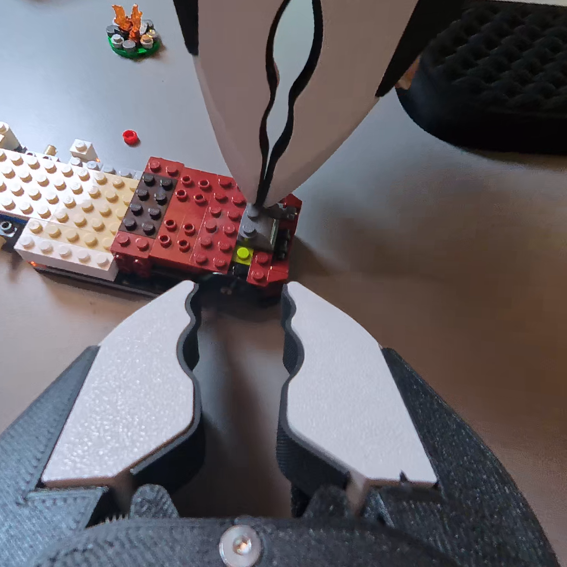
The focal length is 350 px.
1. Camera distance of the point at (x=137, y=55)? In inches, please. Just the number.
8.8
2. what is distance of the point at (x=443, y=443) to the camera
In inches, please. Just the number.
2.8
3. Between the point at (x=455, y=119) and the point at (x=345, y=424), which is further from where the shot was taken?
point at (x=455, y=119)
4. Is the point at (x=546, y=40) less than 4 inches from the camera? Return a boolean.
false
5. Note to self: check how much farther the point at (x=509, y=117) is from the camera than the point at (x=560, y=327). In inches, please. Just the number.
1.5
